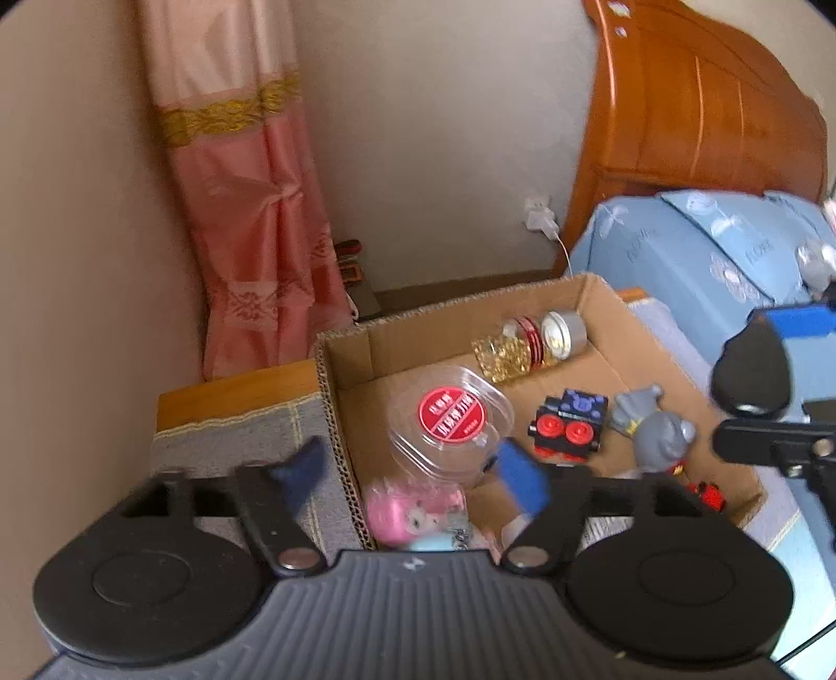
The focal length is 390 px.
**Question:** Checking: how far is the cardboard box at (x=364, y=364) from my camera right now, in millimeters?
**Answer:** About 297 mm

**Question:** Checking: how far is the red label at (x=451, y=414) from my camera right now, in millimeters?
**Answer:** About 246 mm

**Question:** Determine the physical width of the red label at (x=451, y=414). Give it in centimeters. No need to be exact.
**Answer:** About 4 cm

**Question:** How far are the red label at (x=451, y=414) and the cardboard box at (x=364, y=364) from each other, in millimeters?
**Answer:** About 85 mm

